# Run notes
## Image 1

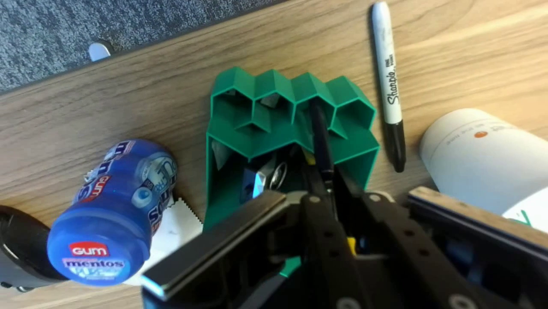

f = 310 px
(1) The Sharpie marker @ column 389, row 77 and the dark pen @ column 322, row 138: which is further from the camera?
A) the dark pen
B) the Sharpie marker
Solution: B
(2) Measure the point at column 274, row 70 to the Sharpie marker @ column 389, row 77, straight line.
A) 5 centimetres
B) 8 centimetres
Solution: B
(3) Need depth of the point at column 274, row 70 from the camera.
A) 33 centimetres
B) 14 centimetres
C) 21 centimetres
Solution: C
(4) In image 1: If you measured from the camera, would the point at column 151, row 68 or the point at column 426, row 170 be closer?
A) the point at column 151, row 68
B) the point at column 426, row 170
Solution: A
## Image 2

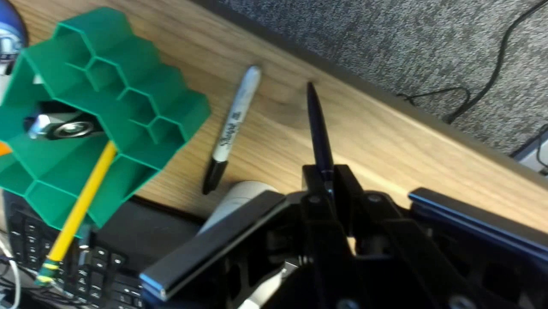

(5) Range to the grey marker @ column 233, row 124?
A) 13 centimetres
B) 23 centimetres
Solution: B
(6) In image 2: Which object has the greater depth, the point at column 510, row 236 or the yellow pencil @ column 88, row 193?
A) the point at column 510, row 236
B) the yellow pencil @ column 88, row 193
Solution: B
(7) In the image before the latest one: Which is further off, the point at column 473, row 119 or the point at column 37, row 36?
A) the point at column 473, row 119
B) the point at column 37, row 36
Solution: B
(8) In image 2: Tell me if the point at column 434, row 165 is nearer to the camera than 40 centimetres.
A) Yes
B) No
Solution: A
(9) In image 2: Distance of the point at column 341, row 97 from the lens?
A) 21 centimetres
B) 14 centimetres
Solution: A
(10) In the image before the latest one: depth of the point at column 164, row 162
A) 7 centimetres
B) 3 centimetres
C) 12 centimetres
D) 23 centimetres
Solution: D
